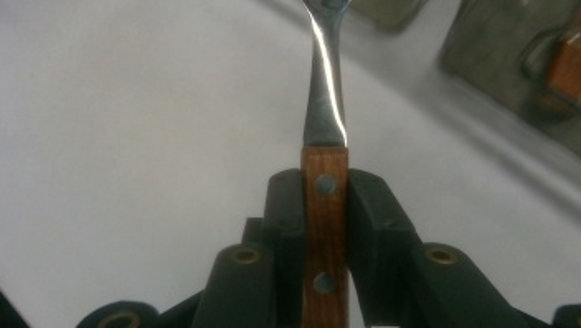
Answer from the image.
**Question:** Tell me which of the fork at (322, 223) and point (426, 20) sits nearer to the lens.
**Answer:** The fork at (322, 223)

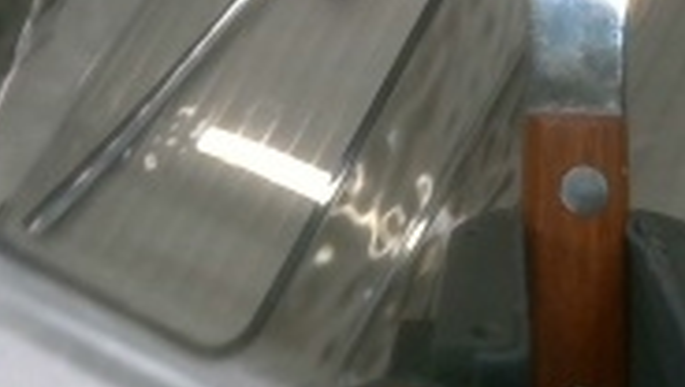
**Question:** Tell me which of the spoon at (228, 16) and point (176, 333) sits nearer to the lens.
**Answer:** Point (176, 333)

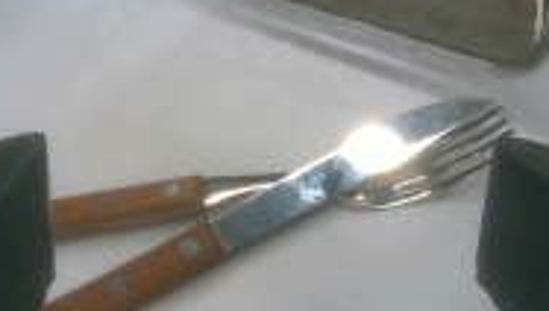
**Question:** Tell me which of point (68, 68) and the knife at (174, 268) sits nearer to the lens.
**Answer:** The knife at (174, 268)

